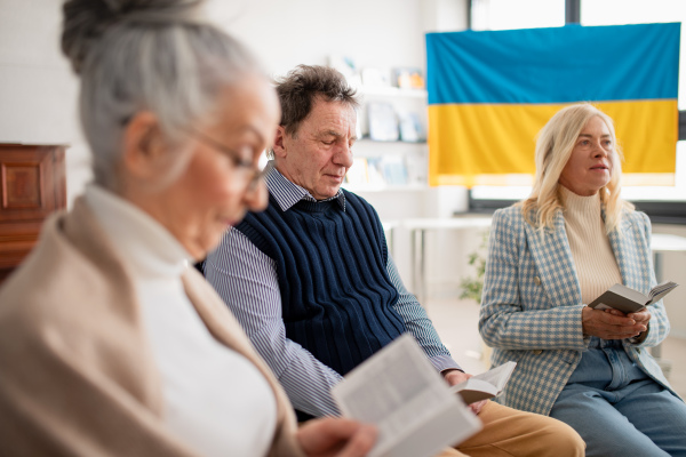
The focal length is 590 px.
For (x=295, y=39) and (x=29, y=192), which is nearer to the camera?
(x=29, y=192)

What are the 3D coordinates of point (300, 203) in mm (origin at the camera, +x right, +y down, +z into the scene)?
(-120, -69, 1641)

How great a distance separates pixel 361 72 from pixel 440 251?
192cm

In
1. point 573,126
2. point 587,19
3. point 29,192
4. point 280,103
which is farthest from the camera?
point 587,19

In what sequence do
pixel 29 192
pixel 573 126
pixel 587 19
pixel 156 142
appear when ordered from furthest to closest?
pixel 587 19 > pixel 29 192 > pixel 573 126 > pixel 156 142

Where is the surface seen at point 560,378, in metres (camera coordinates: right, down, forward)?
(0.65, 0.45, 1.73)

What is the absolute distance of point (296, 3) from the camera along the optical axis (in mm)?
5281

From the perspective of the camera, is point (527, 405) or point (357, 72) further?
point (357, 72)

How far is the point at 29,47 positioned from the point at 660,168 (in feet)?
14.8

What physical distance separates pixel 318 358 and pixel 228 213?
84cm

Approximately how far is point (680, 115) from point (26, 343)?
480 cm

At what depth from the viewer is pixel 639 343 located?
1.81m

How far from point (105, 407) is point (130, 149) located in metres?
0.28

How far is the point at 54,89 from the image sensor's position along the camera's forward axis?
4.37m

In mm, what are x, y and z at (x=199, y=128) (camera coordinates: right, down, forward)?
(-168, -117, 684)

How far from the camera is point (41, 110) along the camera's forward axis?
4328 millimetres

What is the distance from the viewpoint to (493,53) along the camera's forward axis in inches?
171

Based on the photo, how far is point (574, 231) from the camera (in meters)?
1.99

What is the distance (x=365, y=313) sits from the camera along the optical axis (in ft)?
5.06

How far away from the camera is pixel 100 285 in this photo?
648 mm

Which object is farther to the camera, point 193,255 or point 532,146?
point 532,146

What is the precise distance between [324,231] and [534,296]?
74 cm

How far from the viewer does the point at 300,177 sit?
67.2 inches
